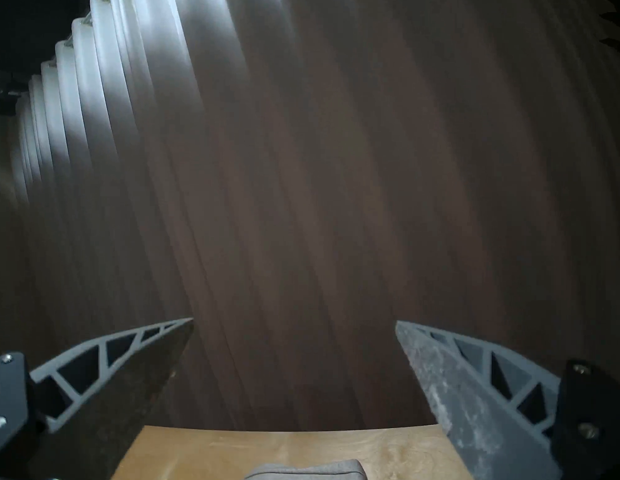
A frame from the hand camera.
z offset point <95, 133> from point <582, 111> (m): 0.7
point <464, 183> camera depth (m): 0.8
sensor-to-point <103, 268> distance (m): 1.5
